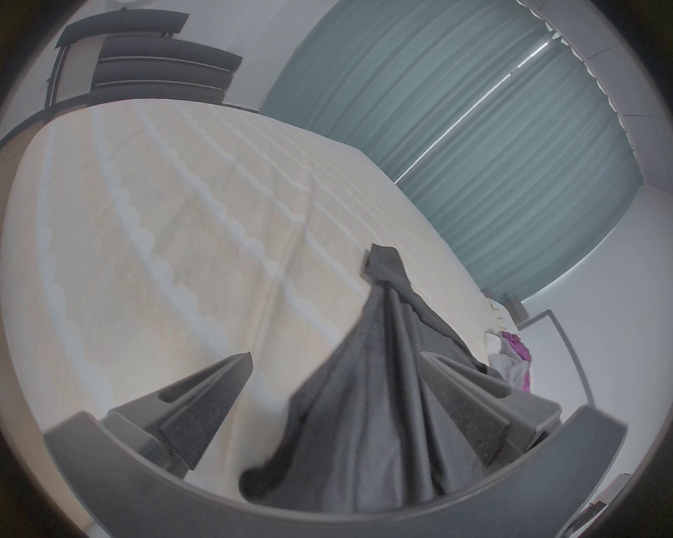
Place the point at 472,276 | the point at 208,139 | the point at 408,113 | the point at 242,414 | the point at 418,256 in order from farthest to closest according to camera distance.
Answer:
1. the point at 472,276
2. the point at 408,113
3. the point at 418,256
4. the point at 208,139
5. the point at 242,414

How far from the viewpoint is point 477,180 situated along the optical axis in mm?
1095

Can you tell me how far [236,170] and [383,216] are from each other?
364 millimetres

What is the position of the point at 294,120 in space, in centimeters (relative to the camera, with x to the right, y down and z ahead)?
(-39.1, -142.4, 141.9)

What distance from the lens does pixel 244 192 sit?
0.615 feet

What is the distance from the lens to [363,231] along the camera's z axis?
320mm

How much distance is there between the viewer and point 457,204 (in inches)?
49.14

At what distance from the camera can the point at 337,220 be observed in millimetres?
282

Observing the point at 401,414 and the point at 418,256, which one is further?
the point at 418,256

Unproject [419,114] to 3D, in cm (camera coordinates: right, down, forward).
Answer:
(63.1, -117.3, 104.2)

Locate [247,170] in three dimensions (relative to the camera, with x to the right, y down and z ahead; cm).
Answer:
(-12.0, -13.5, 21.4)

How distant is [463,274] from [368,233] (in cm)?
87.0

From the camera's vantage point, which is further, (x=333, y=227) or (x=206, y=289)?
(x=333, y=227)

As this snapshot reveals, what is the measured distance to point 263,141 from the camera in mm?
296

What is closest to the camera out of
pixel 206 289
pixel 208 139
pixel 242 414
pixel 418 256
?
pixel 242 414

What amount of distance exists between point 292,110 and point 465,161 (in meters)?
1.60

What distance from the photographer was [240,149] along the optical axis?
0.23m

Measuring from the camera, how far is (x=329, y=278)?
7.70 inches

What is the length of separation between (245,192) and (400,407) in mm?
281

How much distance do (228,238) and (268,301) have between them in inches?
2.64

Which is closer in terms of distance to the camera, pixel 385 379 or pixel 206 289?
pixel 206 289

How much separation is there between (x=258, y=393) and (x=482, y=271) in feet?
6.24

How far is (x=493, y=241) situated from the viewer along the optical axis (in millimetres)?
1234
